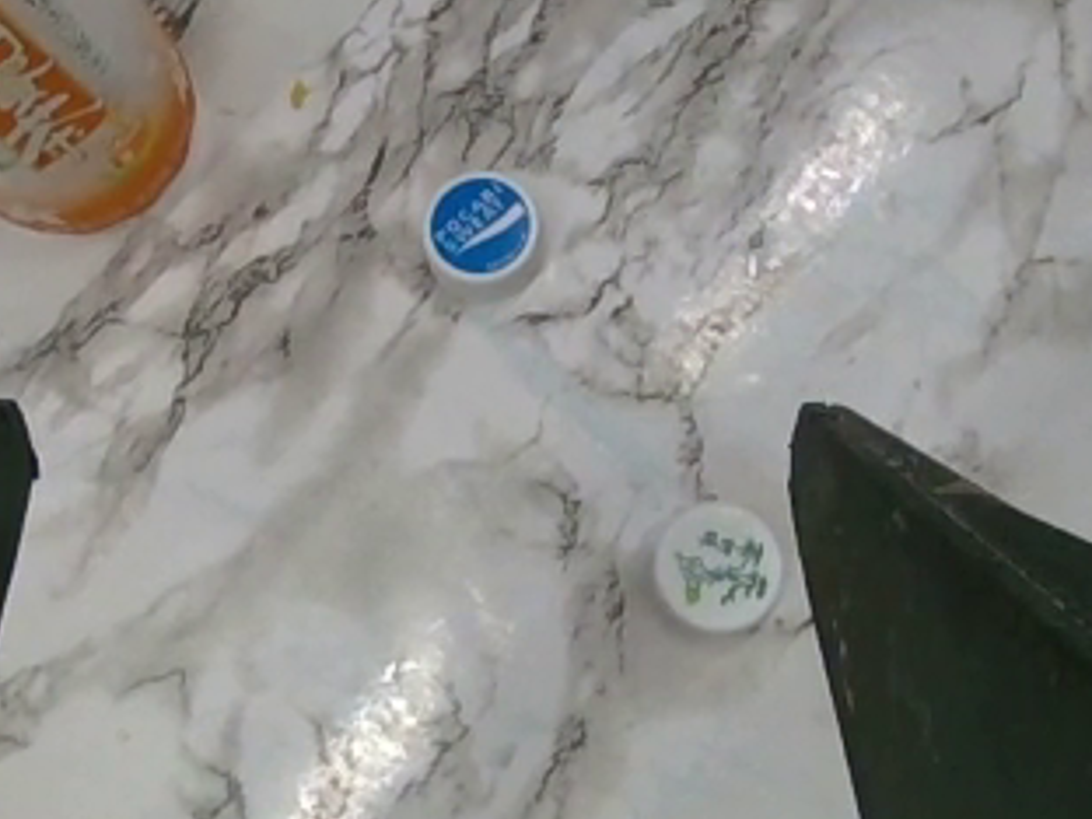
### To pick up the blue cap seen at (488, 229), how wide is it across? Use cm. Roughly is fine.
3 cm

### What's the distance from my viewpoint to the blue cap seen at (488, 229)? Use cm. Roughly is fine.
33 cm

